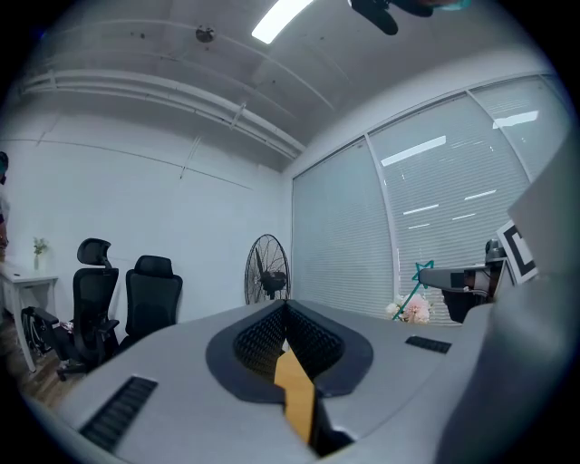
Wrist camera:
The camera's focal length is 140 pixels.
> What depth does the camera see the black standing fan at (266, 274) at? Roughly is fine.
roughly 113 cm
